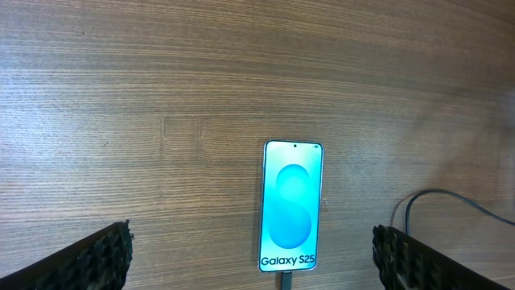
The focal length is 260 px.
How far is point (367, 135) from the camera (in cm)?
33.0
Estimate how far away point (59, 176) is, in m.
0.240
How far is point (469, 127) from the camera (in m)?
0.378
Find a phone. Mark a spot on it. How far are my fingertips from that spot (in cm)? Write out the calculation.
Where the fingertips would meet: at (255, 238), depth: about 9.5 cm
Phone: at (294, 158), depth: about 29.4 cm
Ahead = object depth - fingertip depth = 29.4 - 9.5 = 19.9 cm
Right of the fingertips: about 4.2 cm
Down from the fingertips: about -2.0 cm
Distance = sqrt(ahead^2 + right^2 + down^2) = sqrt(19.9^2 + 4.2^2 + (-2.0)^2) = 20.4 cm
